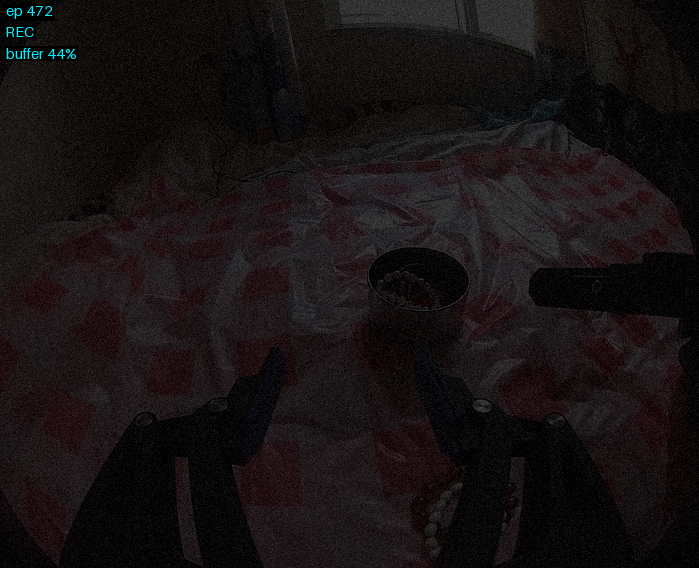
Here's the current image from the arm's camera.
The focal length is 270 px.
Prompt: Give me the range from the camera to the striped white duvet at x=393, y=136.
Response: 28 inches

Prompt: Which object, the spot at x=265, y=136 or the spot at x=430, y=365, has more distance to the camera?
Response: the spot at x=265, y=136

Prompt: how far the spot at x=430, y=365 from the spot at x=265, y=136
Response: 33 inches

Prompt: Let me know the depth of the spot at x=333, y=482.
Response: 6 inches

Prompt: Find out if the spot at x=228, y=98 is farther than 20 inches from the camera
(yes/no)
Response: yes

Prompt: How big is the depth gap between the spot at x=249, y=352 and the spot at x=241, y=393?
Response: 6 inches

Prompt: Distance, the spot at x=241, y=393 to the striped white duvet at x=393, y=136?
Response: 32 inches

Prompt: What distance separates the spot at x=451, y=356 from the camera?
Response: 9 inches

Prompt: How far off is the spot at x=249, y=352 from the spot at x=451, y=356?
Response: 7 inches

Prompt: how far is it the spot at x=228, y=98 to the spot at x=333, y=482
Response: 42 inches

